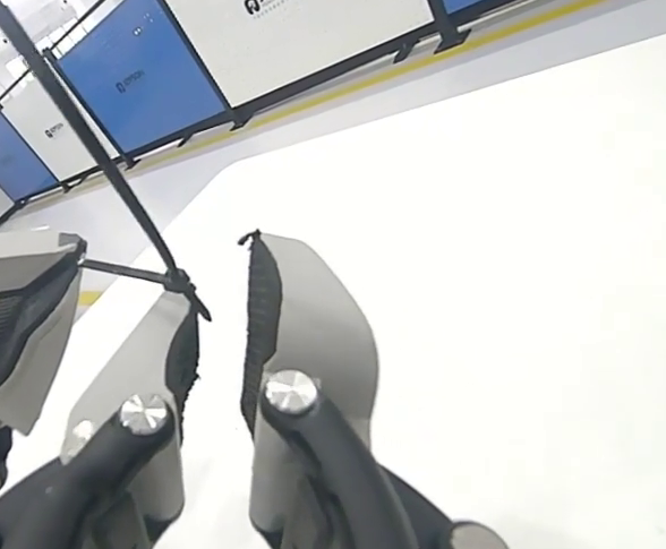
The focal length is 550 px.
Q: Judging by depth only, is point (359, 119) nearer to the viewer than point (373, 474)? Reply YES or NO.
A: NO
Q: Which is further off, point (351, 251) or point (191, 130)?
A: Point (191, 130)
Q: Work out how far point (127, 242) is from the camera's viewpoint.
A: 2.56 m
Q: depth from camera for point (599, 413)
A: 0.23 m
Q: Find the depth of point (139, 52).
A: 3.13 m
